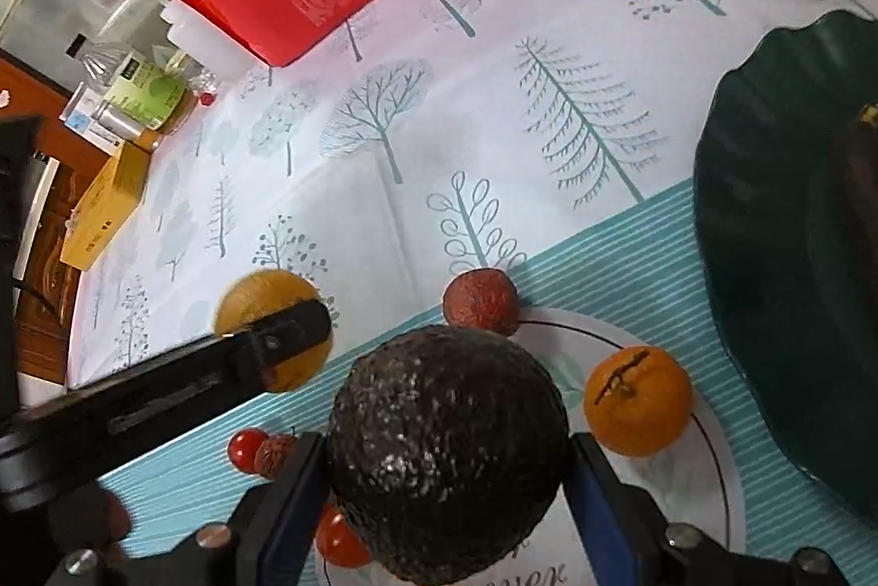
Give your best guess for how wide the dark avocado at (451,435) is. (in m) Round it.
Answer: 0.06m
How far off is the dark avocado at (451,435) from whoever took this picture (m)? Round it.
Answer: 0.10m
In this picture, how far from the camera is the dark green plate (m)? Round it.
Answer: 0.14m
